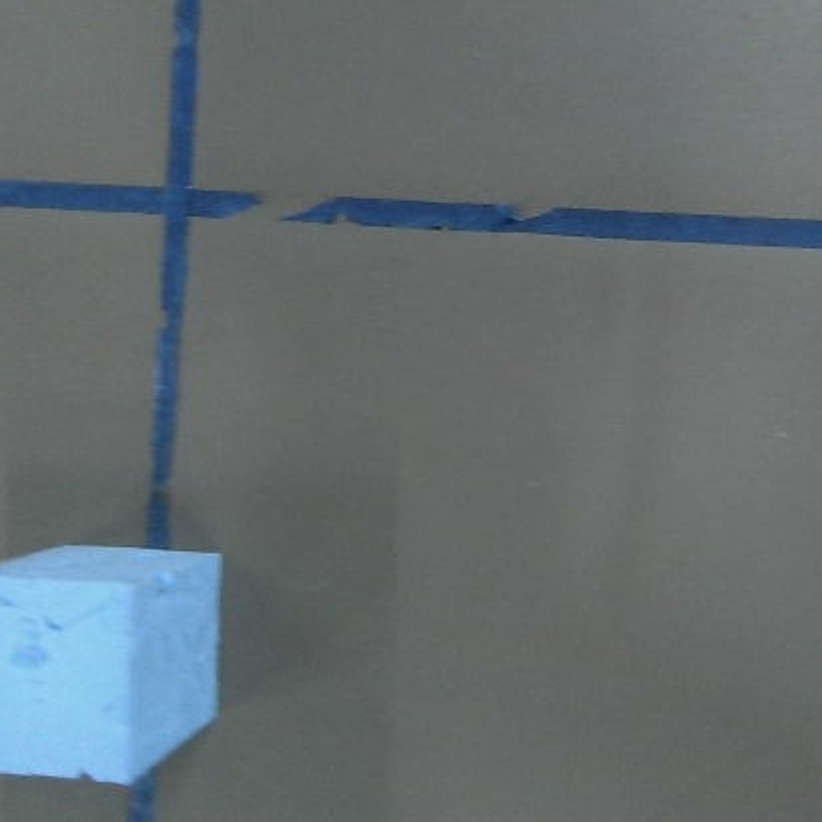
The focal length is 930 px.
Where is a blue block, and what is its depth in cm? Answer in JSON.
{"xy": [81, 642], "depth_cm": 27.7}
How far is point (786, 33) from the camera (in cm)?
32.3
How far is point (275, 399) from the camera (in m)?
0.336
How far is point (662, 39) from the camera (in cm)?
32.6
